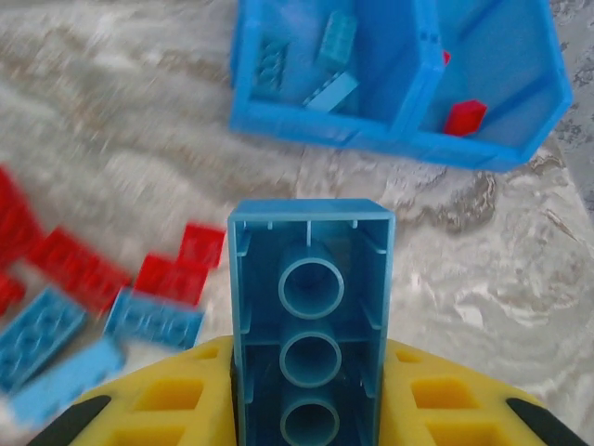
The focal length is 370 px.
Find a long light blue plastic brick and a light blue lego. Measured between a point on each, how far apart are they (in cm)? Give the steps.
Long light blue plastic brick: at (52, 320), depth ≈ 24.5 cm
Light blue lego: at (141, 316), depth ≈ 26.1 cm
Gap in the image plane ≈ 5.4 cm
Depth gap = 26.1 - 24.5 = 1.6 cm
Distance = √(gap in the image plane² + depth gap²) = √(5.4² + 1.6²) = 5.6 cm
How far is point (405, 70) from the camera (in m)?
0.313
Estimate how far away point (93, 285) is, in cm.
25.8
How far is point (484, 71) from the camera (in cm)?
43.0
